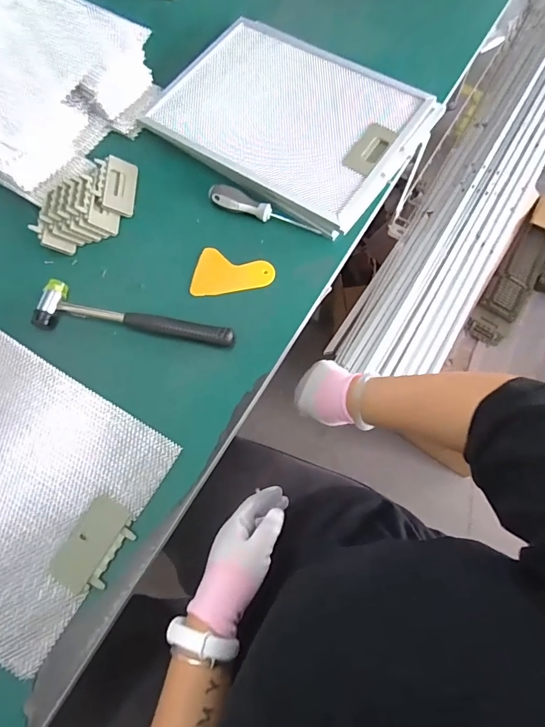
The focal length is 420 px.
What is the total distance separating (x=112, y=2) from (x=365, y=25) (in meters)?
0.426

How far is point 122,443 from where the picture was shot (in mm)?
464

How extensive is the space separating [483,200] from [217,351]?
22.27 inches

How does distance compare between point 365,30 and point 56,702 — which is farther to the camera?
point 365,30

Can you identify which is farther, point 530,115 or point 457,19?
point 530,115

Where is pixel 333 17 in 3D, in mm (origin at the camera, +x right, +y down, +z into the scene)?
(101, -577, 694)

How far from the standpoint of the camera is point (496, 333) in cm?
95.1

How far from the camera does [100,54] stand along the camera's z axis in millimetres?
552

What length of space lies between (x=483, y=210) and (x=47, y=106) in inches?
27.29

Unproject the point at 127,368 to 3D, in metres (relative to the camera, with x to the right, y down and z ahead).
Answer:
(-0.172, 0.006, 0.494)

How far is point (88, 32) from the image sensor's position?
558mm

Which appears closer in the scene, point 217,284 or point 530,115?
point 217,284

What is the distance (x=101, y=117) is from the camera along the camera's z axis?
59.9 centimetres

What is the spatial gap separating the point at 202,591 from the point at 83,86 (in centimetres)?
64.1

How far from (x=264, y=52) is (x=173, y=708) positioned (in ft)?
2.684

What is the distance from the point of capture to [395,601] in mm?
268

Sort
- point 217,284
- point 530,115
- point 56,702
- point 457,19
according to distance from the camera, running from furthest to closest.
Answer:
point 530,115
point 457,19
point 217,284
point 56,702

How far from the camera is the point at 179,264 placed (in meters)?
0.546

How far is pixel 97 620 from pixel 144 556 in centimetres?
7.1

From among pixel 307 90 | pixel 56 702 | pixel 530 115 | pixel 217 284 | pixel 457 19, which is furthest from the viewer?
pixel 530 115

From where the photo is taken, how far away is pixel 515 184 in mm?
753

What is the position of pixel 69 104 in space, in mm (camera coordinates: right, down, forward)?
(-276, -351, 564)

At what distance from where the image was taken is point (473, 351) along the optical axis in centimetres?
94.7
